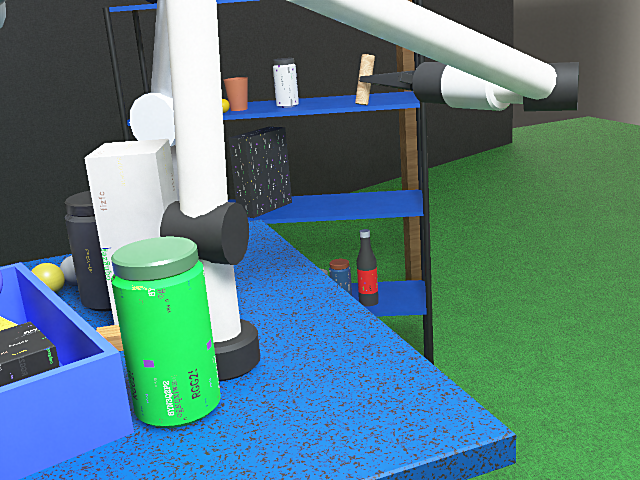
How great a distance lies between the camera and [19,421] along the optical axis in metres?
0.556

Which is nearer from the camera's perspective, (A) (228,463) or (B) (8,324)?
(A) (228,463)

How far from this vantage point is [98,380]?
587mm

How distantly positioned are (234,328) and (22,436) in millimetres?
208

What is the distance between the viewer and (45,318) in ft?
2.459

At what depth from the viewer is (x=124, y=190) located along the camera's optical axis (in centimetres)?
74.6

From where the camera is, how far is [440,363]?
2505 mm

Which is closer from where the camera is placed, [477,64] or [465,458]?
[465,458]

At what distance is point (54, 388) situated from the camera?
56.7 cm

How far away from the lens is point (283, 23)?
13.480 ft

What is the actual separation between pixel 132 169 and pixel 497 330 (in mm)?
2178

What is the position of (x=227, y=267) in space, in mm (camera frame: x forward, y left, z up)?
(673, 85, -25)

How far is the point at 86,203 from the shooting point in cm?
82.7

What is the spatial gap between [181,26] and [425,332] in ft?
6.375

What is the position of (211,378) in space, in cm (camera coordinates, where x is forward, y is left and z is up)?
(62.4, 9.2, -11.7)

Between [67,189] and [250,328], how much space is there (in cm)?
301.2
